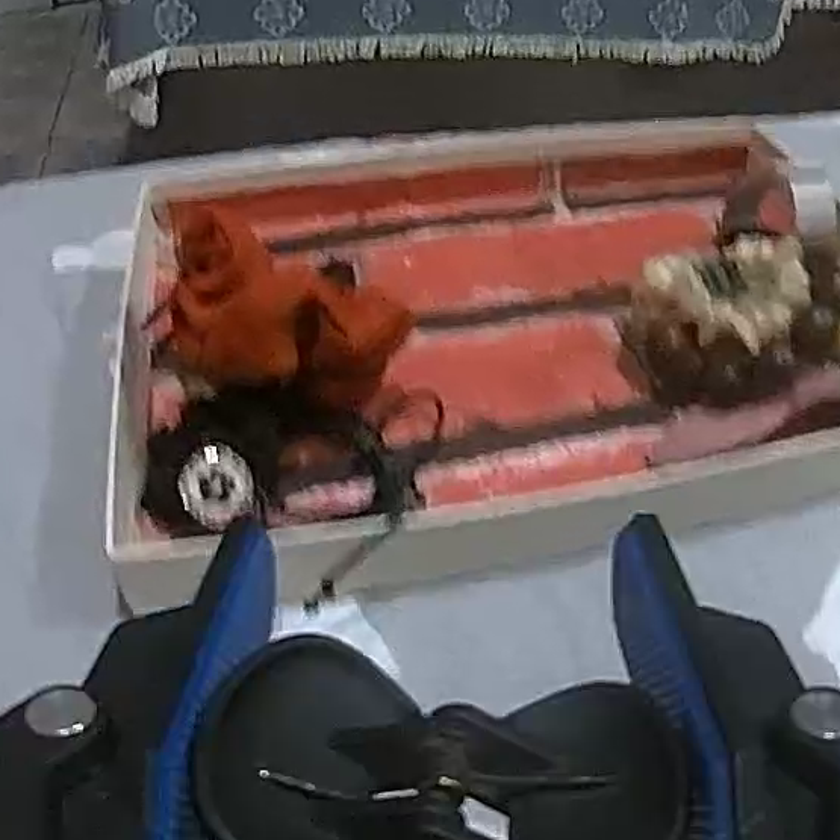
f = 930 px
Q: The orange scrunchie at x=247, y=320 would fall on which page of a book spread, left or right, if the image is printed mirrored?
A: Right
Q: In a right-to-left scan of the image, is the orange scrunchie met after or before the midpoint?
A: After
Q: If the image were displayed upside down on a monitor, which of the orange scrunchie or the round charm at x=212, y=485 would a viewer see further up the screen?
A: The round charm
